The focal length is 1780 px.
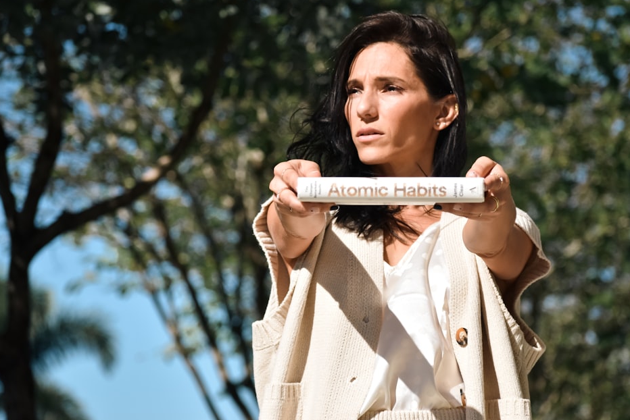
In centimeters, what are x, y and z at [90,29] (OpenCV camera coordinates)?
(-123, -99, 977)

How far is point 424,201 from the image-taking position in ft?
11.4

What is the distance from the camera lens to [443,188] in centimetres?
344

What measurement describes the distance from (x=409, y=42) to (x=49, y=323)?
32819 mm

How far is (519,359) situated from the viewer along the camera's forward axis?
4.10 meters

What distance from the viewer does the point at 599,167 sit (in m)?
16.1

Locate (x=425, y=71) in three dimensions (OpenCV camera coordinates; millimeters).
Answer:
(270, -337, 4340)

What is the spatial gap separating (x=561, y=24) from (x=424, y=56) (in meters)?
10.4

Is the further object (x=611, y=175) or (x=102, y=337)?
(x=102, y=337)

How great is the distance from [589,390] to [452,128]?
16.6 metres

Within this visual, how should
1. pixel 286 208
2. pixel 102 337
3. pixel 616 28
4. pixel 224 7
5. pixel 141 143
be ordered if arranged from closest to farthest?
pixel 286 208 → pixel 224 7 → pixel 616 28 → pixel 141 143 → pixel 102 337

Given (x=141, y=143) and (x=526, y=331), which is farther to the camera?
(x=141, y=143)

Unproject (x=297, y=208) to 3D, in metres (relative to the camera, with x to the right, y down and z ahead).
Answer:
(-0.03, 0.00, 3.56)

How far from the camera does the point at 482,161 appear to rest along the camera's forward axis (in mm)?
3611

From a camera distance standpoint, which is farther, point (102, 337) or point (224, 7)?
point (102, 337)

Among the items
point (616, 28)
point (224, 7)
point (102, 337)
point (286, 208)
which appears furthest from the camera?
point (102, 337)

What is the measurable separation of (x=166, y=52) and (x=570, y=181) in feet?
21.8

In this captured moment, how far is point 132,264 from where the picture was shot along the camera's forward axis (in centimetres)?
1659

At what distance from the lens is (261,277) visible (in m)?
14.3

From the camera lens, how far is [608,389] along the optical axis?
66.9 ft

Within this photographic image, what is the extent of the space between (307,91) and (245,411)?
13.4 ft

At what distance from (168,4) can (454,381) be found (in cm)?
627

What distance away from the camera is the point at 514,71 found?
12089 mm
